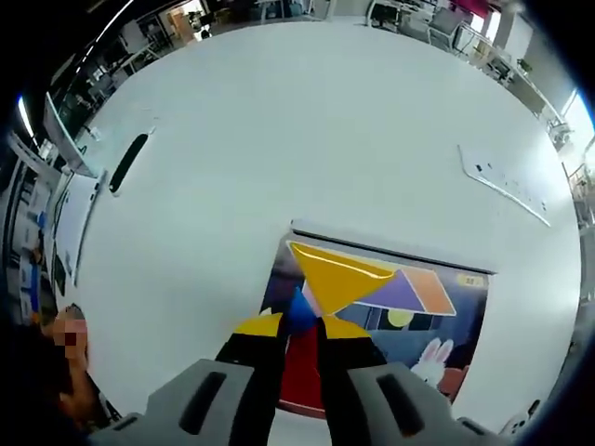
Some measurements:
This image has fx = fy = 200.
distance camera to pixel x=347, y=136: 0.199 m.
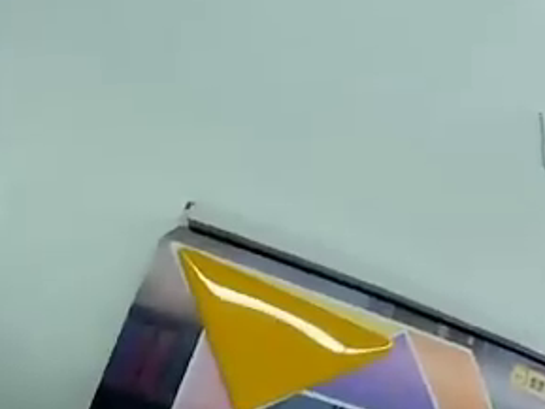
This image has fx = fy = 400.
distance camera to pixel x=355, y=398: 0.124 m.
